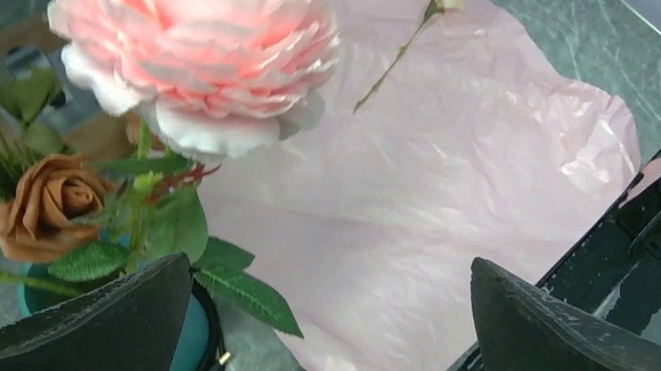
Excluding the object nearer the right edge of the view, which one remains, the pink rose at (190,14) or the bloom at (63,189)? Answer: the bloom
If a tape measure were stretched from the bloom to the pink rose at (190,14), which way would it unroll in the image, right or left? Answer: right
With a depth crop keeping only points farther than some threshold, which of the bloom or the pink rose at (190,14) could be kept while the other is removed? Answer: the bloom
Suppose the image is a map with north at the top. Is the bloom north of the pink rose at (190,14)? Answer: no
